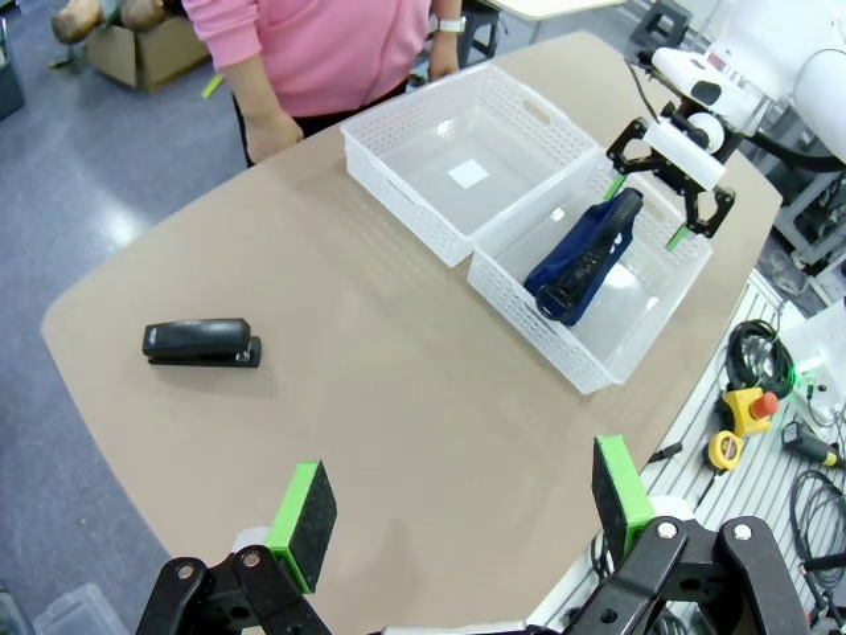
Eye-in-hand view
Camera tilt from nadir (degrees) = 29
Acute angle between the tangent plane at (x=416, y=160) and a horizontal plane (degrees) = 1
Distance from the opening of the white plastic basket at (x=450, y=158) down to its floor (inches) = 2.8
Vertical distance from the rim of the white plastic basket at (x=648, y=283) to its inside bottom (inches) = 2.8
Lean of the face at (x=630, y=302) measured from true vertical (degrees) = 89
